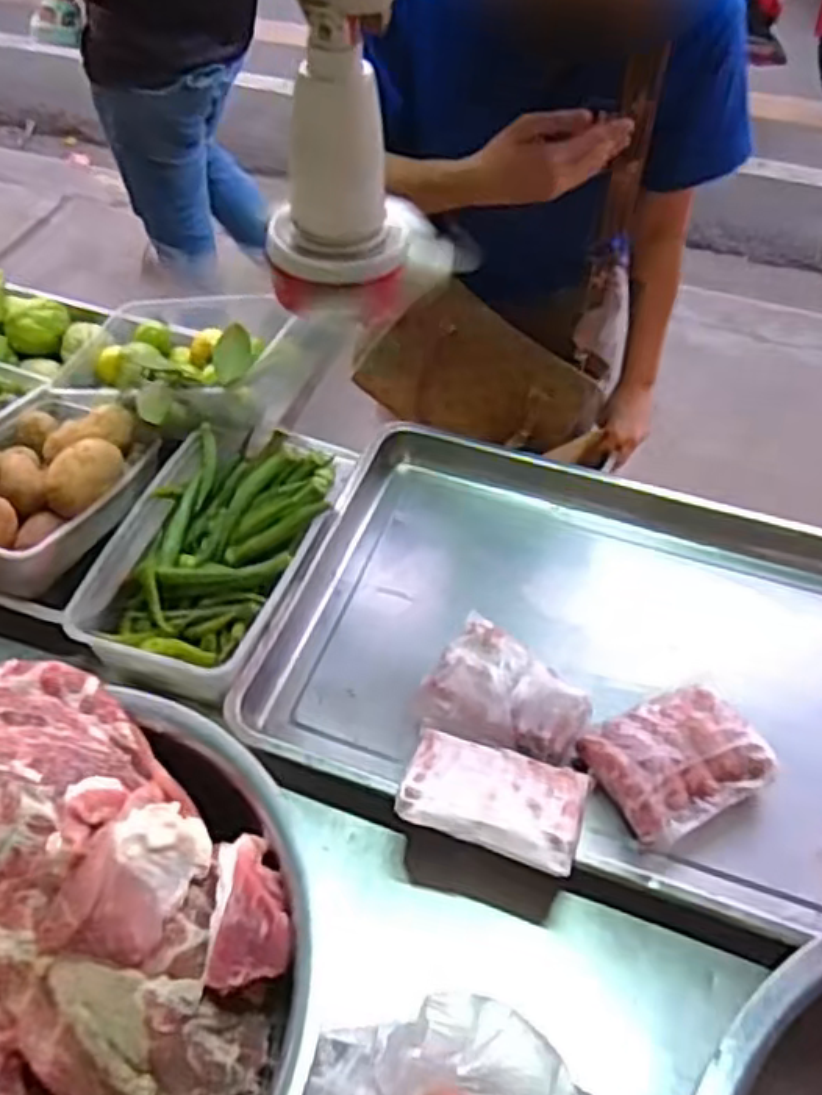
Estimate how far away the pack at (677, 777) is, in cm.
74.4
